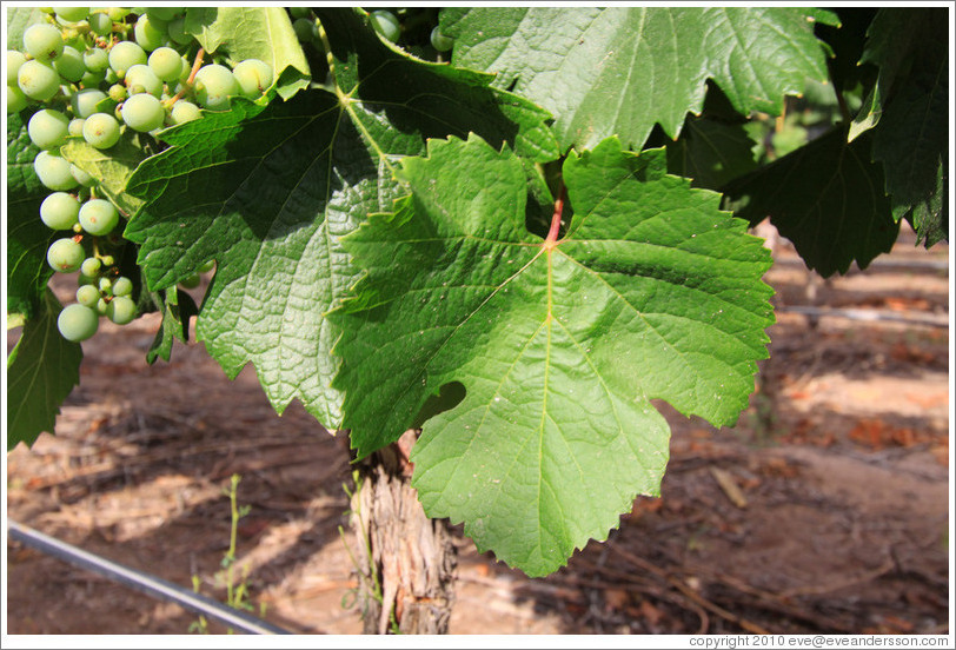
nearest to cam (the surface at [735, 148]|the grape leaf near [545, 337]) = the grape leaf near [545, 337]
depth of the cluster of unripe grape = 0.366 m
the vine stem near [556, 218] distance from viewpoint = 0.359 m
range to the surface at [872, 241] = 0.437 m
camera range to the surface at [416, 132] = 0.363 m
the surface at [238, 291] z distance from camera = 0.360 m
